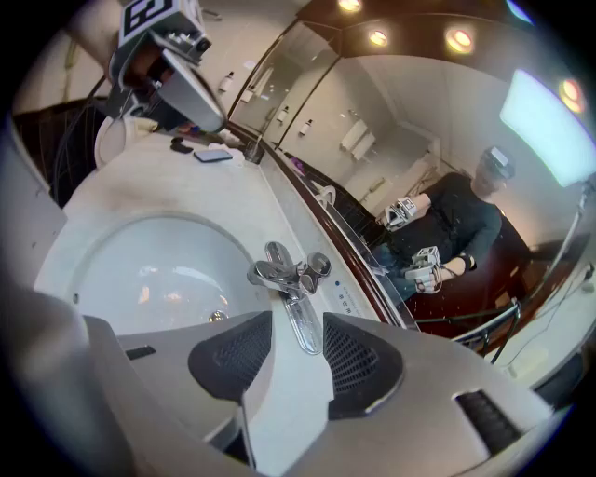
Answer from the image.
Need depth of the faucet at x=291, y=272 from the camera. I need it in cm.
23.2cm
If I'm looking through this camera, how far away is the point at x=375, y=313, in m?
0.234m
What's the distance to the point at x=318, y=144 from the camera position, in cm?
128.2cm
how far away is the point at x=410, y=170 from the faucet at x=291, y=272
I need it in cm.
188.1cm
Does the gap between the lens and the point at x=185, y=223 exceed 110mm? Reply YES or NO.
YES
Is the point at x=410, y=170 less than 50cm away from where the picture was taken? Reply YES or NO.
NO
